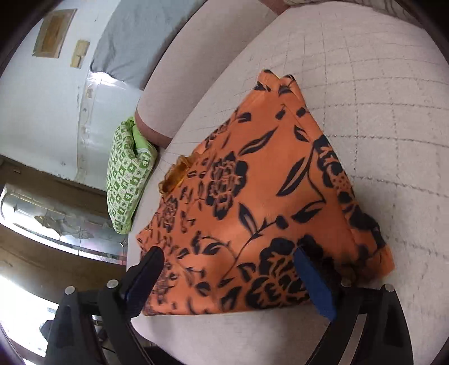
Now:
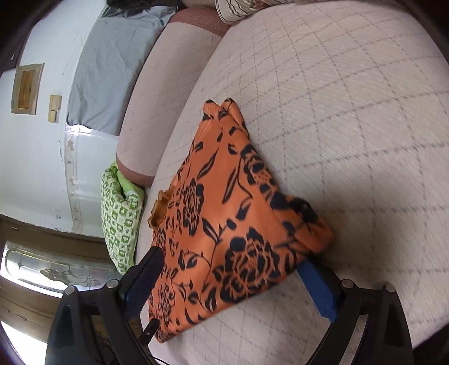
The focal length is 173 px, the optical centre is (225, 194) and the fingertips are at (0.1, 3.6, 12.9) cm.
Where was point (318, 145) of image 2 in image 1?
[395, 164]
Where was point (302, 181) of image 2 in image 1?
[371, 196]
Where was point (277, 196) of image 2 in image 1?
[357, 212]
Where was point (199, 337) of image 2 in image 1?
[193, 325]
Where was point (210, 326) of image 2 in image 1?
[213, 320]
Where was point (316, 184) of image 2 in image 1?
[386, 206]
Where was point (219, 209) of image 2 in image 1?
[270, 200]
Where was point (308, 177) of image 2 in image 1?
[379, 194]
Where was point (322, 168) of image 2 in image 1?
[396, 191]
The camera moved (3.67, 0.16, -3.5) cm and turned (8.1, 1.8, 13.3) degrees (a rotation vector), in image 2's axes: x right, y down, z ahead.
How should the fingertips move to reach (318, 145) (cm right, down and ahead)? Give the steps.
In image 1: (395, 164)
Lens distortion: too large to triangulate
Depth by eye ≈ 11.5 cm
Right of the camera ≈ 7.2 cm
Down from the camera ≈ -3.8 cm
From the fingertips = (right, down, depth) − fingertips = (7.2, -3.8, 11.5) − (0.1, 3.6, 12.9) = (7.1, -7.4, -1.4) cm
Between the fingers? no
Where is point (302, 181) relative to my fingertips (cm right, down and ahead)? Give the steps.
In image 1: (371, 196)
Lens distortion: too large to triangulate
Depth by eye ≈ 12.5 cm
Right of the camera ≈ 6.0 cm
Down from the camera ≈ -1.0 cm
From the fingertips = (right, down, depth) − fingertips = (6.0, -1.0, 12.5) − (0.1, 3.6, 12.9) = (5.9, -4.6, -0.4) cm
Between the fingers? no
